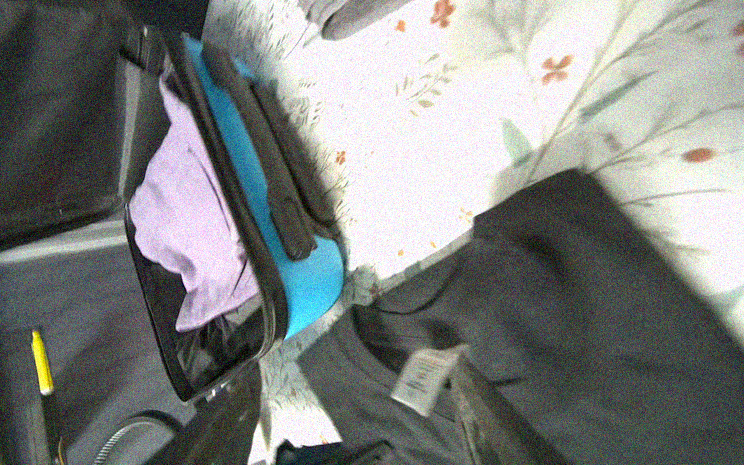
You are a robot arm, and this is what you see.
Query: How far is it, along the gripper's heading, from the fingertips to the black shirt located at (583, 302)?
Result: 40 mm
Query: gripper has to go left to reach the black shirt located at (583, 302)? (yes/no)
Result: no
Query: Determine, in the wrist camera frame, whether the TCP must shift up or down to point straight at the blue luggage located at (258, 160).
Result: up
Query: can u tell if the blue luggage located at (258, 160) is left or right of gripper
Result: left
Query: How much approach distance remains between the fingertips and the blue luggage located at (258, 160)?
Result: 158 mm
